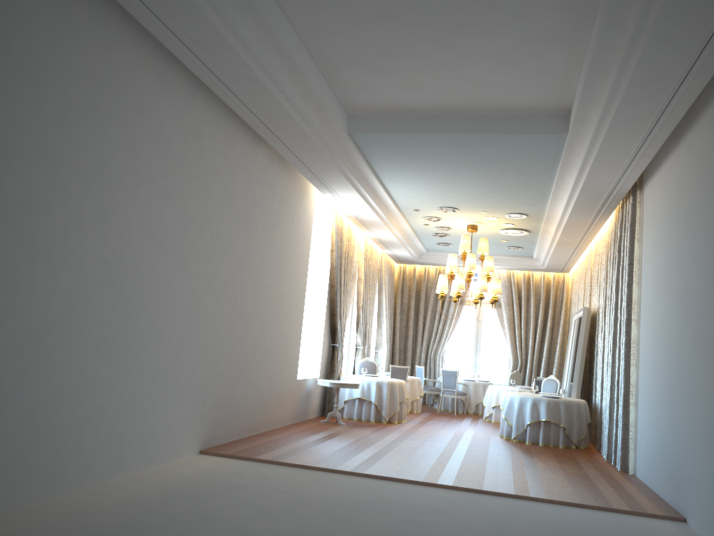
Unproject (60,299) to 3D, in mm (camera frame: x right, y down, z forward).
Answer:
(-2400, 257, 5003)

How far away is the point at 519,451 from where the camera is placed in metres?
9.98

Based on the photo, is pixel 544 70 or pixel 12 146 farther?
pixel 544 70

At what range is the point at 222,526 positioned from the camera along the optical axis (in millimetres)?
4689

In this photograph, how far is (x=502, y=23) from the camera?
5.87m

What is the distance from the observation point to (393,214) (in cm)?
1303

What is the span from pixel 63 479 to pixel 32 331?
1348mm

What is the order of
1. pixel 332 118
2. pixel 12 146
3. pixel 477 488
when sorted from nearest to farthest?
pixel 12 146, pixel 477 488, pixel 332 118

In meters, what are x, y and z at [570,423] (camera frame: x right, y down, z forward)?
(3.81, 2.78, 11.03)

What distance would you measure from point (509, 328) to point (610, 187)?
355 inches

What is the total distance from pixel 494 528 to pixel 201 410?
3784 millimetres

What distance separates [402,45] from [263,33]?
58.6 inches

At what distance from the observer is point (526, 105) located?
768 centimetres

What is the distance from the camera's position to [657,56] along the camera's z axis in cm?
525

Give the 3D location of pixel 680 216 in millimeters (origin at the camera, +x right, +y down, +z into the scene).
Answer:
(3706, -596, 7091)

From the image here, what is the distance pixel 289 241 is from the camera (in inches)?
398

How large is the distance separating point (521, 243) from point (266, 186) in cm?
814

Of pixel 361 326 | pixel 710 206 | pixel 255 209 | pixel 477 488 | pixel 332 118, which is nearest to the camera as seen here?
pixel 710 206

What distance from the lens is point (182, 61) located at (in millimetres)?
6163

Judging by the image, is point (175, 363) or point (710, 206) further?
point (175, 363)

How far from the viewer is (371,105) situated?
26.6 ft

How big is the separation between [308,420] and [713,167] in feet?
26.2

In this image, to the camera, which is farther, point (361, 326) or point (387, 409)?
point (361, 326)
